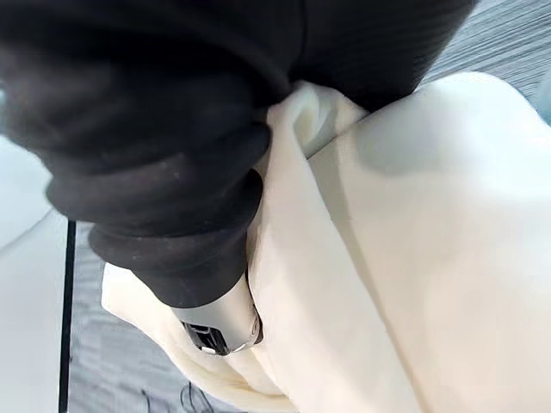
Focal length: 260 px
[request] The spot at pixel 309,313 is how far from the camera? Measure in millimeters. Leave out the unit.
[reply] 85
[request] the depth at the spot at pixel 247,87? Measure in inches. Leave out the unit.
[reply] 2.6
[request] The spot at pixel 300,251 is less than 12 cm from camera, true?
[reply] Yes.
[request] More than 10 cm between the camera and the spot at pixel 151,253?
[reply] No.
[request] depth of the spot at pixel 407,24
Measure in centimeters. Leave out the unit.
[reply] 6.8
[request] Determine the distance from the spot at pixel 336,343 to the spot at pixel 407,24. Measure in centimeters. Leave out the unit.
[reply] 9.4
